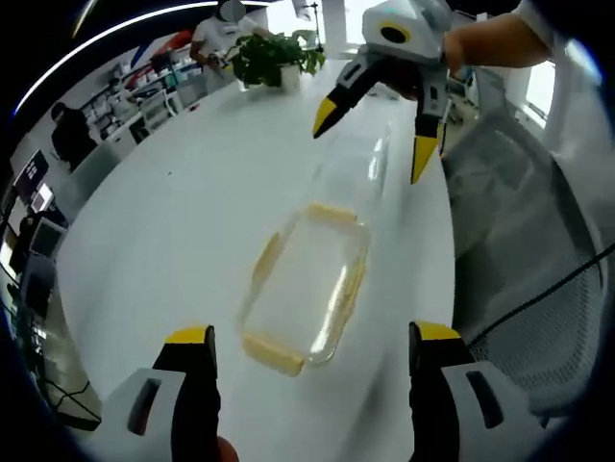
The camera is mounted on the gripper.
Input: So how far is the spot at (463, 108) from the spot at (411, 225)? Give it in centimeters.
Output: around 422.7 centimeters
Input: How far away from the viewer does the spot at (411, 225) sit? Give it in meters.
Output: around 0.255 meters
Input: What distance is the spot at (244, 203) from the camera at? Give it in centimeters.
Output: around 30.3 centimeters
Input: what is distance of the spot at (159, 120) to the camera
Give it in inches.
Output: around 73.7 inches
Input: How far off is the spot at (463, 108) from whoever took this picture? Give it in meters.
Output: around 2.518 meters
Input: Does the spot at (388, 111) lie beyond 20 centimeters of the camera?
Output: yes
